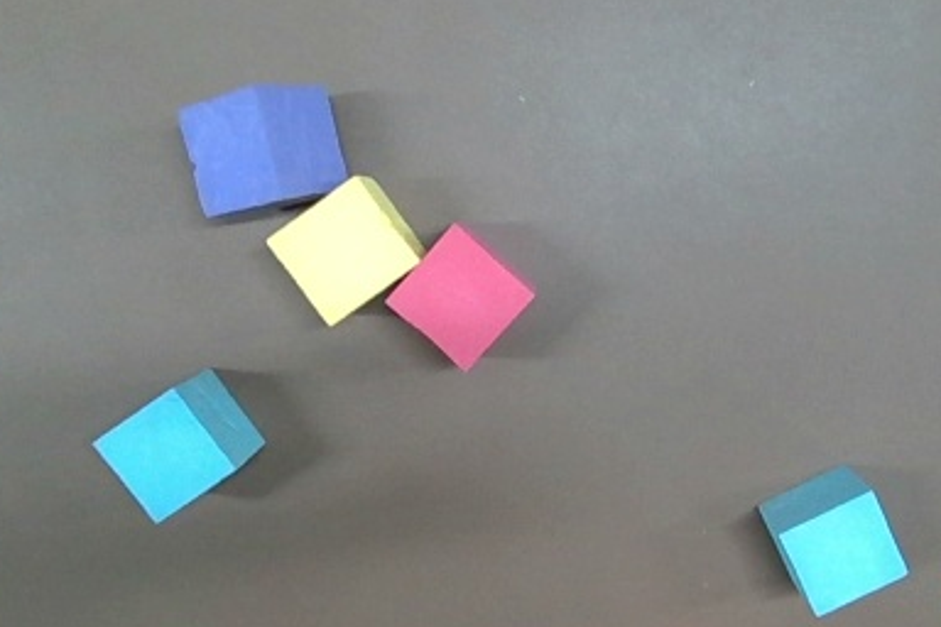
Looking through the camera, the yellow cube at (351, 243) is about 519 mm away.
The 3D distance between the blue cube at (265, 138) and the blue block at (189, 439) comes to 173 mm.
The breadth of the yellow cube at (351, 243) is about 68 mm.
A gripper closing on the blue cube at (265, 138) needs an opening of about 82 mm.
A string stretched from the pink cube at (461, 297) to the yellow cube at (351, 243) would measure 67 mm.
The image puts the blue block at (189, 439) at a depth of 532 mm.
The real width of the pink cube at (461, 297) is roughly 60 mm.
